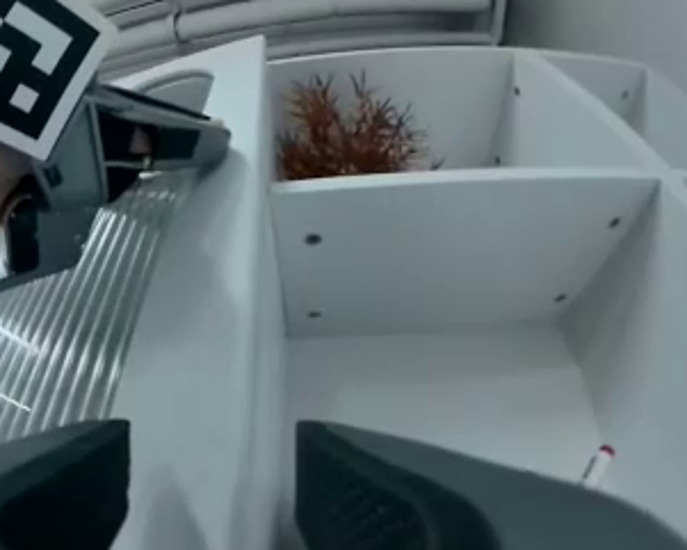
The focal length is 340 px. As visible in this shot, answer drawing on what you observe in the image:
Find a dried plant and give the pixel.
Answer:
(345, 128)

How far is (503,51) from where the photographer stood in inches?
19.94

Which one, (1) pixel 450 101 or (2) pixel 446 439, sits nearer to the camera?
(2) pixel 446 439

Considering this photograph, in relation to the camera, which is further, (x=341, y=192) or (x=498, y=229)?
(x=498, y=229)

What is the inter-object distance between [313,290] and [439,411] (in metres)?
0.206

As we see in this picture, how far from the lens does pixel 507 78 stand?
1.755 ft

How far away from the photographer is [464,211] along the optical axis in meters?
0.311

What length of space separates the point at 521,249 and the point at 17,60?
41.4 cm

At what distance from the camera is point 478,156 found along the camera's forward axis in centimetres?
63.1

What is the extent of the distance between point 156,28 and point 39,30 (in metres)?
1.097

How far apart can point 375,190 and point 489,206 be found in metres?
0.107

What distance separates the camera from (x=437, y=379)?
1.423 feet

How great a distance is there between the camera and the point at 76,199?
0.384ft

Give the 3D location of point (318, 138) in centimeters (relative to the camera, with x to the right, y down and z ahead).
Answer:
(-2.4, -16.5, 40.7)

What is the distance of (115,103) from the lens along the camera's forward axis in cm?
11.4

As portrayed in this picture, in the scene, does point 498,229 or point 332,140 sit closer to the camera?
point 498,229

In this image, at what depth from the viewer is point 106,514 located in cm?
7.0

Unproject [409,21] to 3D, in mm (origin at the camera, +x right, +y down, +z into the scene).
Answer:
(272, -802, 1017)
